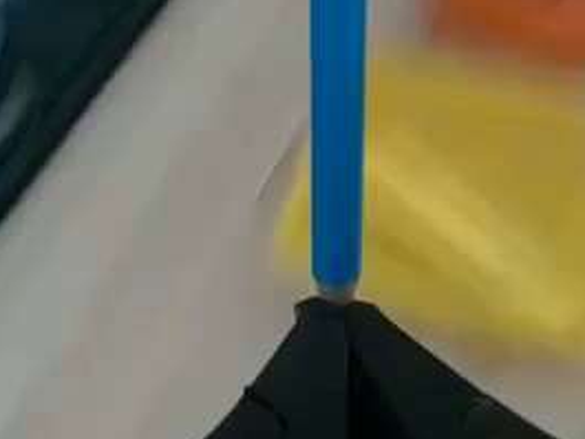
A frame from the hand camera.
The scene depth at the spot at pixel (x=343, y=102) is 9.8 centimetres.
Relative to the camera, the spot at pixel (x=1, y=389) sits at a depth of 32.7 centimetres.
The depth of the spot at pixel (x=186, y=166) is 36.9 centimetres.
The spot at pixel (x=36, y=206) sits 36.4 centimetres from the camera.
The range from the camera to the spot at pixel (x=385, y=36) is 39.4 centimetres.
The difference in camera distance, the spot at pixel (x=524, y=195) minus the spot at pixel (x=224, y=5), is -6.7 centimetres.
